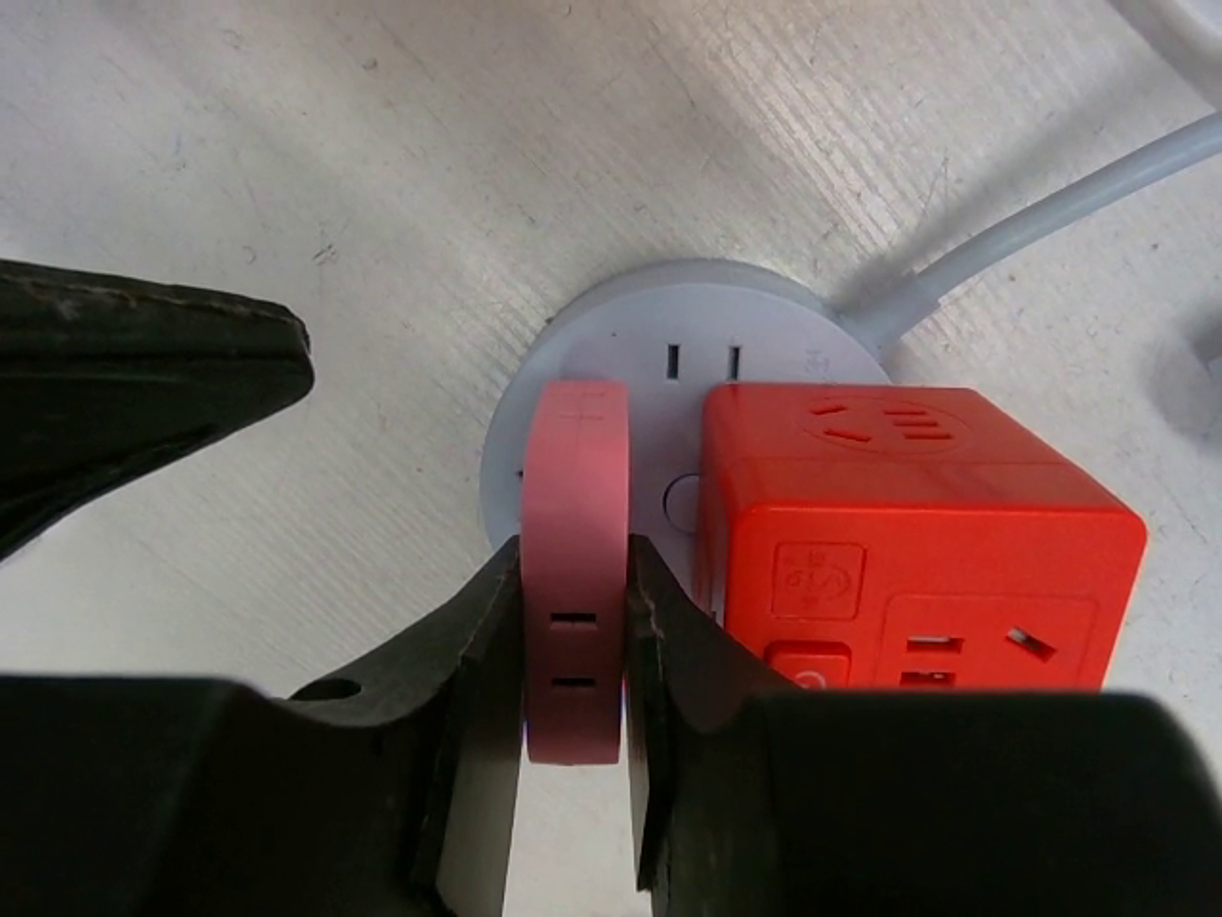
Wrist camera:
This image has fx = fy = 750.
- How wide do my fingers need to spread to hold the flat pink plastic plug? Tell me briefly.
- 1.6cm
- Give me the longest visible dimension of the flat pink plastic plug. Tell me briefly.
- I'd put the flat pink plastic plug at 6.8cm.
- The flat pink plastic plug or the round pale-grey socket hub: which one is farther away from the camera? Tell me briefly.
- The round pale-grey socket hub sits farther back.
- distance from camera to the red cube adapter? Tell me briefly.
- About 10.3cm.
